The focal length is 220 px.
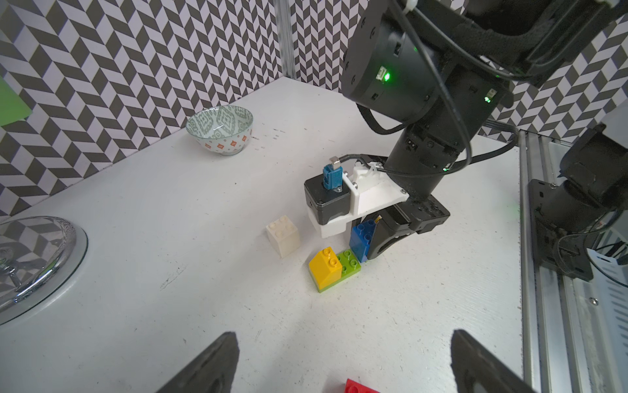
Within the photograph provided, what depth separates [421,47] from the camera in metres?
0.138

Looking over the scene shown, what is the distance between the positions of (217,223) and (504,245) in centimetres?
43.3

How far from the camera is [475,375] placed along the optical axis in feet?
0.224

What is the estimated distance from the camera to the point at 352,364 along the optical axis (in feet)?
0.748

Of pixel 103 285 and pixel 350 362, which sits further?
pixel 103 285

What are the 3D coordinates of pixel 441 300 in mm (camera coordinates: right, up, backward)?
(137, -106, -275)

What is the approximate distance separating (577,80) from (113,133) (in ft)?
3.014

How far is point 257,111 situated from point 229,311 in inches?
18.00

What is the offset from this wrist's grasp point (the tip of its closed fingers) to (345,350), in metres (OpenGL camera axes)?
(0.016, -0.091, -0.140)

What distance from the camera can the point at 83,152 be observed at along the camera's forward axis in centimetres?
36.8

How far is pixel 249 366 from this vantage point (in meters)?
0.222

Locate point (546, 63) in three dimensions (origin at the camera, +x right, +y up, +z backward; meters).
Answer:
(0.136, 0.087, -0.139)

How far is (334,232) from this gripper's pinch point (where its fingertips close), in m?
0.113

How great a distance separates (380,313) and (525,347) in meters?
0.165

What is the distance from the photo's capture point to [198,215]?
33.9 centimetres

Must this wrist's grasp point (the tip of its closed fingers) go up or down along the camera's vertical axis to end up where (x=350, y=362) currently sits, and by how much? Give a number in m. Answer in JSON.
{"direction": "down", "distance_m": 0.099}

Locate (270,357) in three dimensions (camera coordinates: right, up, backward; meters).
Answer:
(-0.063, -0.144, -0.228)

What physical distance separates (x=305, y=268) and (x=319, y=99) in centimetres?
48.0

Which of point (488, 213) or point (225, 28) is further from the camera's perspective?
point (225, 28)

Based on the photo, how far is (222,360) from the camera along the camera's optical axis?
0.276 feet

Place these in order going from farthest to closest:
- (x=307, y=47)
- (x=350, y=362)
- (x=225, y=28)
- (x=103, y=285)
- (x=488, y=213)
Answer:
(x=307, y=47)
(x=225, y=28)
(x=488, y=213)
(x=103, y=285)
(x=350, y=362)

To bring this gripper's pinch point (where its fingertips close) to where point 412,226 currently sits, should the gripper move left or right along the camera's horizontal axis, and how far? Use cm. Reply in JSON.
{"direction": "right", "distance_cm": 7.8}

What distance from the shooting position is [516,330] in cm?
25.6

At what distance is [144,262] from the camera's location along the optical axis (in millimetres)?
287

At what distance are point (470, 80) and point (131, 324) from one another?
393 mm

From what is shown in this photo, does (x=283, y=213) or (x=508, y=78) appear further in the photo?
(x=283, y=213)

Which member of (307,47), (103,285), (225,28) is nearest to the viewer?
(103,285)
